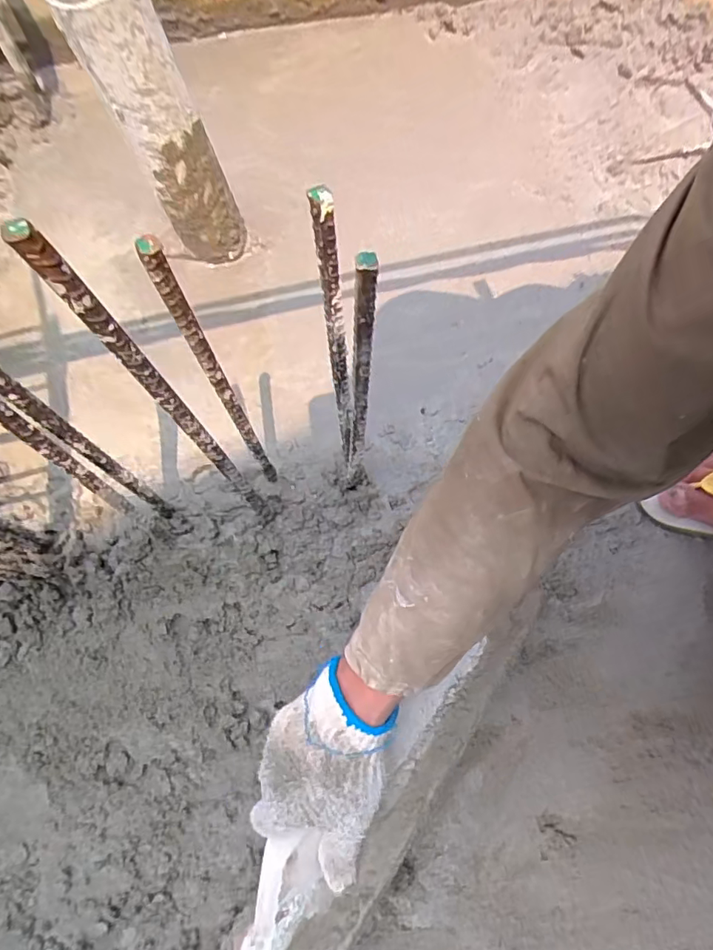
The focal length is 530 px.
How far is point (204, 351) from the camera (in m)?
0.370
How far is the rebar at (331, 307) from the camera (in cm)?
37.9
